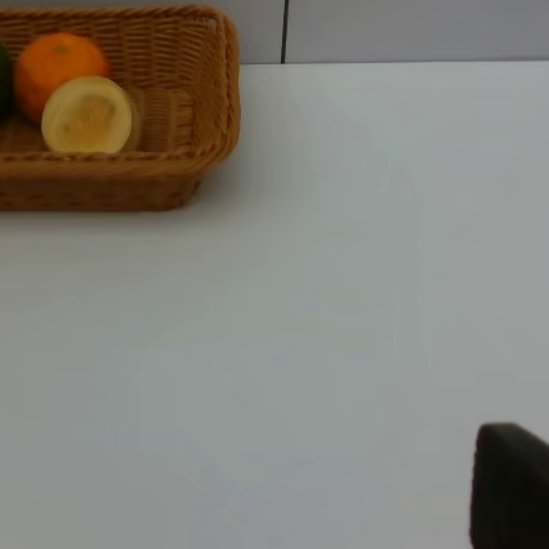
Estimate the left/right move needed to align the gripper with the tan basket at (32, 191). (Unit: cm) left by 10.2 cm
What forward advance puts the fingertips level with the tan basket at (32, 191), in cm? 38.9 cm
